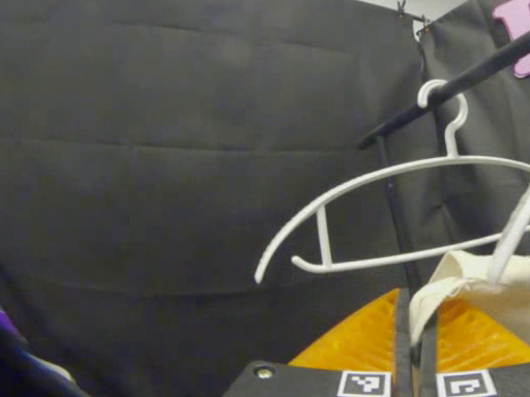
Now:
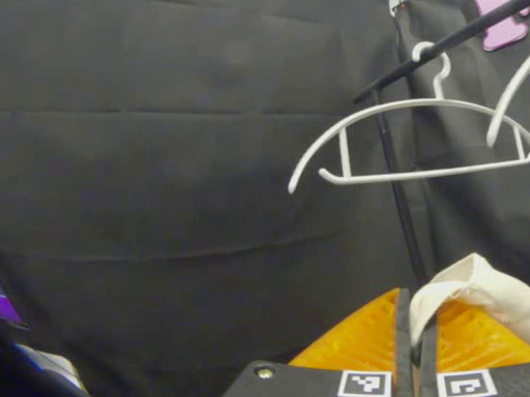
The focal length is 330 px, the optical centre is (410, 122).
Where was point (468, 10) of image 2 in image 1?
[497, 33]
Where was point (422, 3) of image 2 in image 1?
[448, 26]
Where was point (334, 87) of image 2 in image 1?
[351, 121]
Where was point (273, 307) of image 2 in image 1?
[281, 351]
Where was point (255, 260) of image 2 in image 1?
[262, 303]
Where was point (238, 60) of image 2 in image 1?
[248, 91]
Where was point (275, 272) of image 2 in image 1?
[284, 317]
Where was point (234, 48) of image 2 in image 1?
[243, 77]
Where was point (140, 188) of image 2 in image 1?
[141, 225]
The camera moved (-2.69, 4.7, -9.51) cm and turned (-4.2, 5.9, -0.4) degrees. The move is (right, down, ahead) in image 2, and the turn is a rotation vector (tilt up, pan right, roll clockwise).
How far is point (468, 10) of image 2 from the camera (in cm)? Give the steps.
Match in image 1: (497, 33)
Lens distortion: too large to triangulate
Depth ≈ 122.7 cm
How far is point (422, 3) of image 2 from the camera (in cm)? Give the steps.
Match in image 1: (448, 26)
Lens distortion: too large to triangulate
Depth ≈ 140.0 cm
